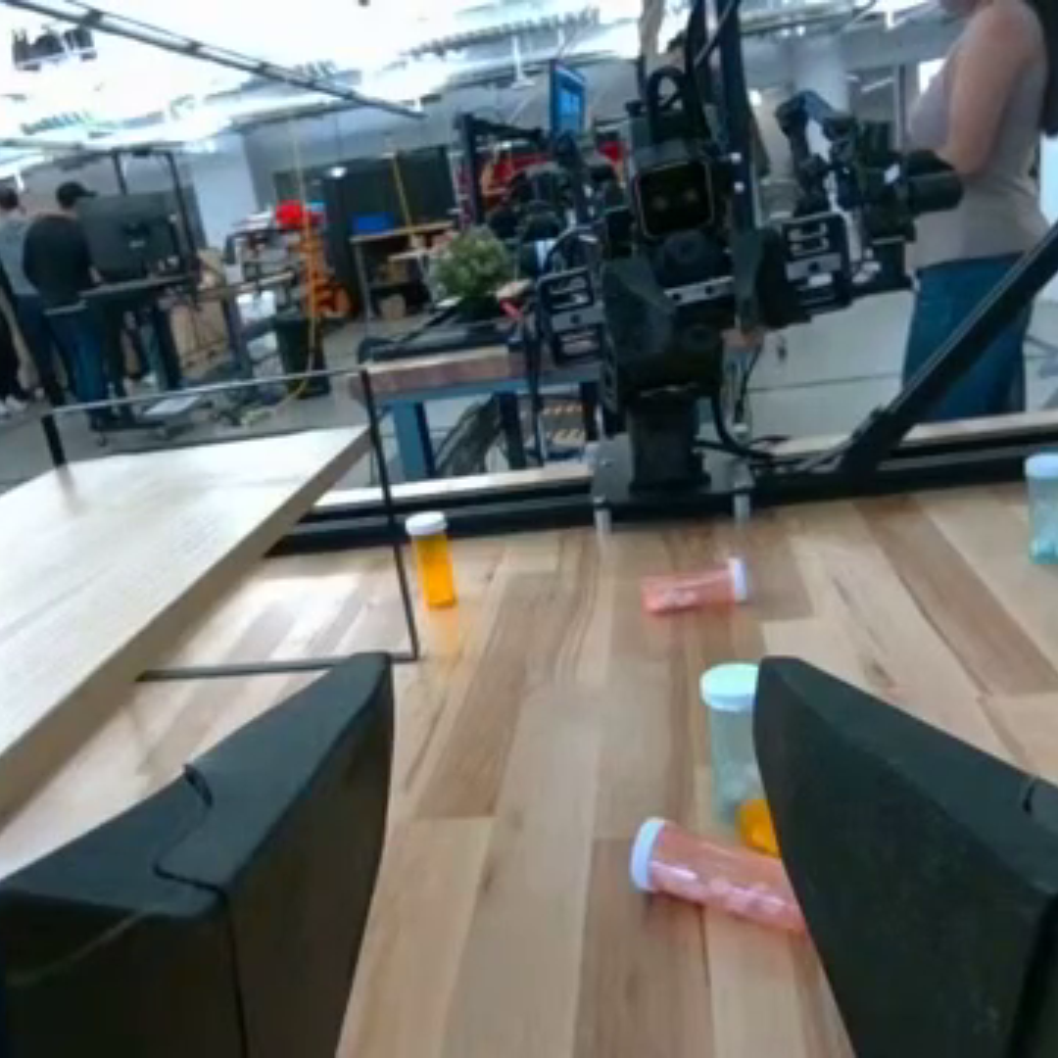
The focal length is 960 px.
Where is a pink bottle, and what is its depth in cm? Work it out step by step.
Position in the image: (680, 592)
Endpoints: (641, 593), (746, 580)
Span in pixels = sqrt((746 - 641)^2 + (593 - 580)^2) = 106 px
True span: about 6.6 cm
Depth = focal length * true span / span in pixels = 960 * 6.6 / 106 = 59.8 cm
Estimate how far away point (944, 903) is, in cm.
7.1
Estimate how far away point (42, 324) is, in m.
4.404
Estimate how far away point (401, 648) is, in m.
0.608
